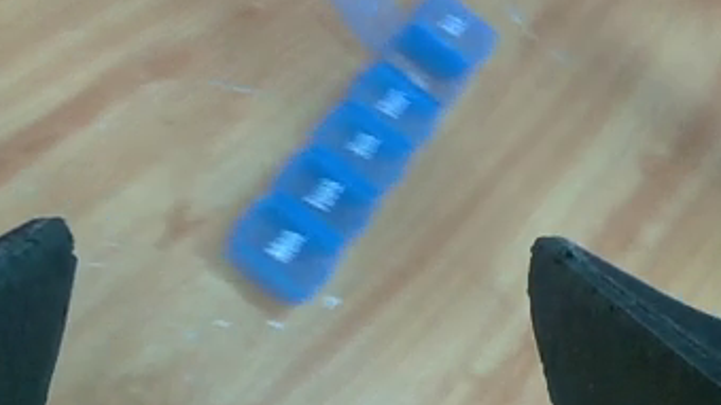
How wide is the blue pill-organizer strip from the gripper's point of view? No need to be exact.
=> 4 centimetres
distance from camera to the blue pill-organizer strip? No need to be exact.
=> 32 centimetres
